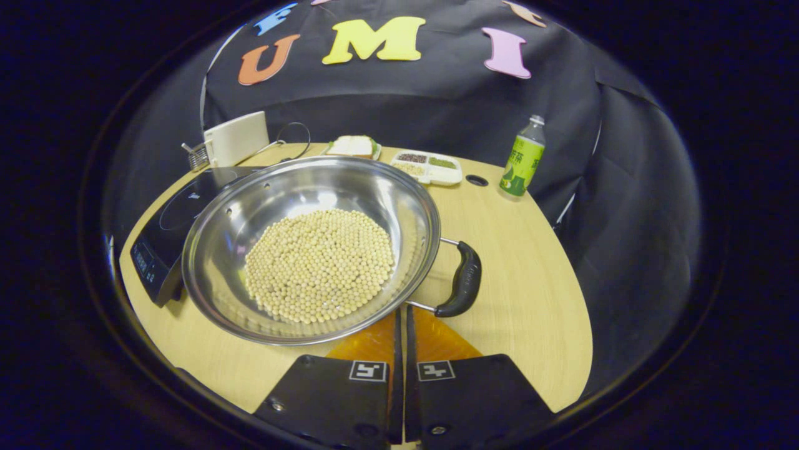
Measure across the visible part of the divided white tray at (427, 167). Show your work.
Actual size ≈ 15.9 cm
Opposite edges: (390, 162), (462, 174)
Size in pixels = √((462 - 390)² + (174 - 162)²) = 73 px
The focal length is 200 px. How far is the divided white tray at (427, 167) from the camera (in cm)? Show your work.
Distance = focal length × actual size / size in pixels = 200 × 15.9 / 73 = 43.6 cm
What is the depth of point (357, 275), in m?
0.186
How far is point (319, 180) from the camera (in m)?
0.245
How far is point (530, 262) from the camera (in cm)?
24.3
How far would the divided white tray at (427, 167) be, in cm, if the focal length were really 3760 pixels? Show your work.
Distance = focal length × actual size / size in pixels = 3760 × 15.9 / 73 = 819.0 cm
